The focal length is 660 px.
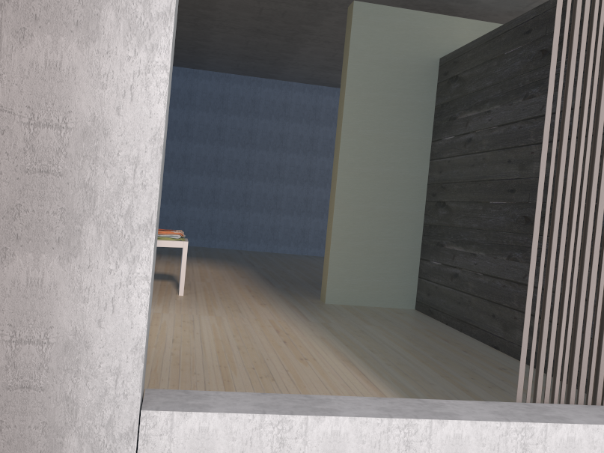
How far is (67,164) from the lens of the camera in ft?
5.06

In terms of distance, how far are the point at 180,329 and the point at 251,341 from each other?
45cm

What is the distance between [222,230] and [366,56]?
560cm

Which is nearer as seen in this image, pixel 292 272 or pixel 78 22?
pixel 78 22

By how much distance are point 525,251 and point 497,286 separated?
1.29 ft

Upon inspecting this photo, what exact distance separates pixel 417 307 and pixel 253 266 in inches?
119

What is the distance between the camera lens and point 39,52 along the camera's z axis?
1.52 metres

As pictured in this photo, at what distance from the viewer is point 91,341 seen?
157cm

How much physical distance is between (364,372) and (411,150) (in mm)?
2763

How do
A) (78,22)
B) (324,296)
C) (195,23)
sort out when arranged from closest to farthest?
(78,22)
(324,296)
(195,23)

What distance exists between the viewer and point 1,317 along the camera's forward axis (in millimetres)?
1533

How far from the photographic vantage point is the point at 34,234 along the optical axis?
1.54 meters

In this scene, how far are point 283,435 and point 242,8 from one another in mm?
5926

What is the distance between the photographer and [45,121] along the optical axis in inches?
60.2

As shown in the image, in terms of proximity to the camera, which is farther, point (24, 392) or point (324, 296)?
point (324, 296)

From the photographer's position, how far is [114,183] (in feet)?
5.13

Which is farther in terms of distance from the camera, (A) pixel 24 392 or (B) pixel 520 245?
(B) pixel 520 245

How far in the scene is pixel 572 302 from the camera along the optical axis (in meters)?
2.02

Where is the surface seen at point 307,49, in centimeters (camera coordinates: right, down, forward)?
(7, -223, 835)

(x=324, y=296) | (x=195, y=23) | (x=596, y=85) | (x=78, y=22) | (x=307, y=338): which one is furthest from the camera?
(x=195, y=23)

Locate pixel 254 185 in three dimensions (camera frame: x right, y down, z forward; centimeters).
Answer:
(-75, -66, 1065)

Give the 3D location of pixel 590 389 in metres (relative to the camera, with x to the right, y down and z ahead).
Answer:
(0.90, 0.51, 2.05)

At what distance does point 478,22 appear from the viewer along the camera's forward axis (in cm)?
565
